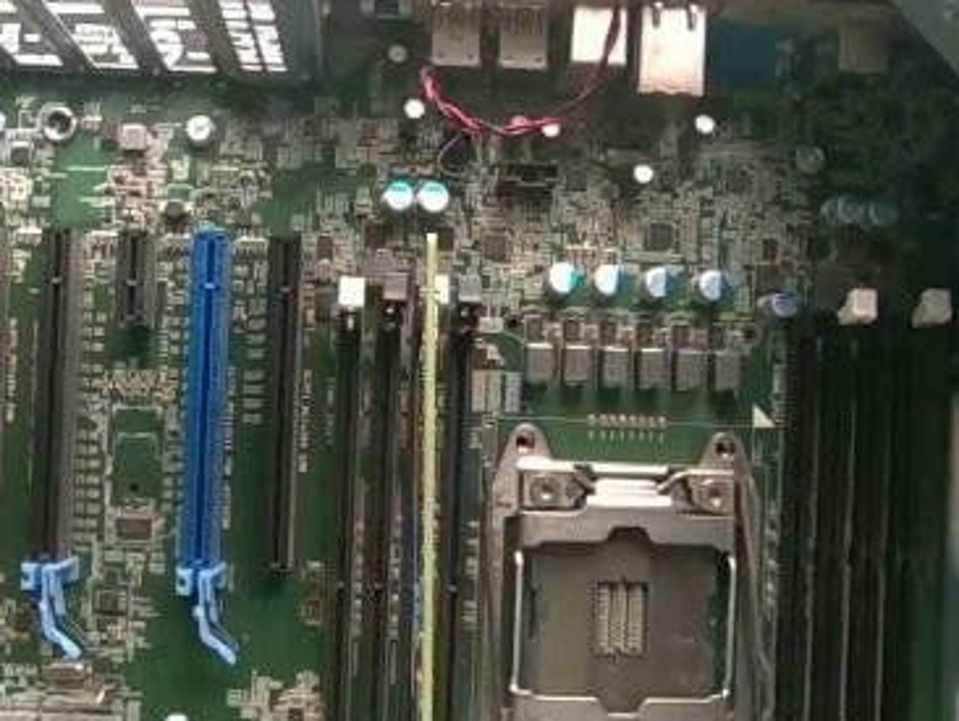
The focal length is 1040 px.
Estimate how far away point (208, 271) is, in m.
0.280
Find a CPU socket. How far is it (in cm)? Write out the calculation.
Pixel: (619, 633)
Edges: (480, 609), (760, 617)
Size in pixels = √((760 − 480)² + (617 − 609)²) = 280 px
Physical size ≈ 7.8 cm
Depth = focal length × physical size ÷ size in pixels = 1040 × 7.8 ÷ 280 = 29.0 cm
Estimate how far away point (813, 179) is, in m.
0.289
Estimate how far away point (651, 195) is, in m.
0.288
